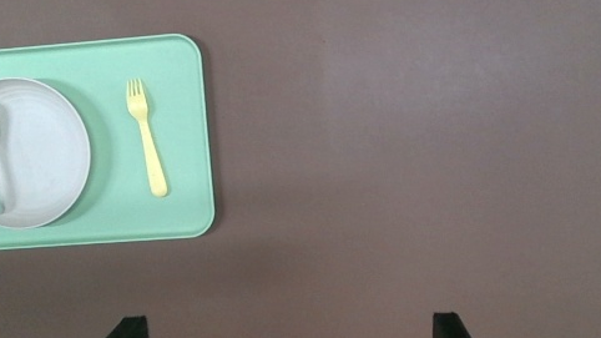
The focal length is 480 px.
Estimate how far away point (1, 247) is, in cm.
65.1
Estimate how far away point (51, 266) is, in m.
0.652
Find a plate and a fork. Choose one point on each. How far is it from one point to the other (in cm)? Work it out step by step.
Plate: pixel (33, 156), depth ≈ 63.9 cm
Fork: pixel (146, 137), depth ≈ 63.1 cm
Offset in the image plane ≈ 15.7 cm
Depth offset = 63.9 - 63.1 = 0.8 cm
Straight-line distance = √(offset in the image plane² + depth offset²) = √(15.7² + 0.8²) = 15.7 cm
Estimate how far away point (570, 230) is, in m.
0.616
